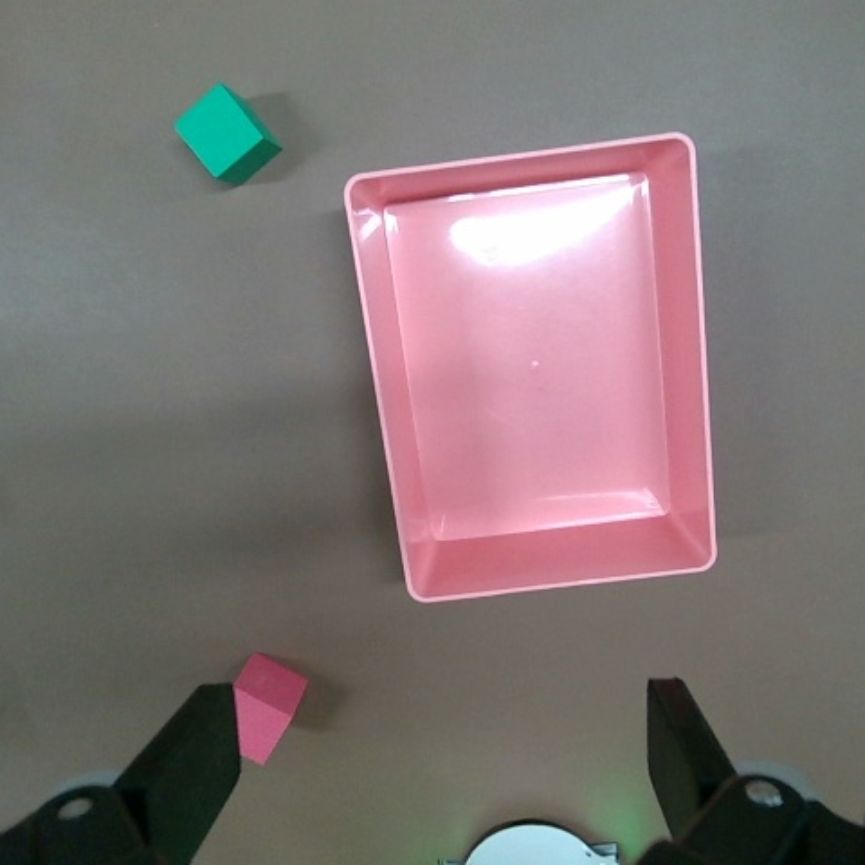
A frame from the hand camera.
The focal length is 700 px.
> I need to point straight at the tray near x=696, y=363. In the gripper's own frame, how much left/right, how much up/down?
6.5 inches right / 2.8 inches up
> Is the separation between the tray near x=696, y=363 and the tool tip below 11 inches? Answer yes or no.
no
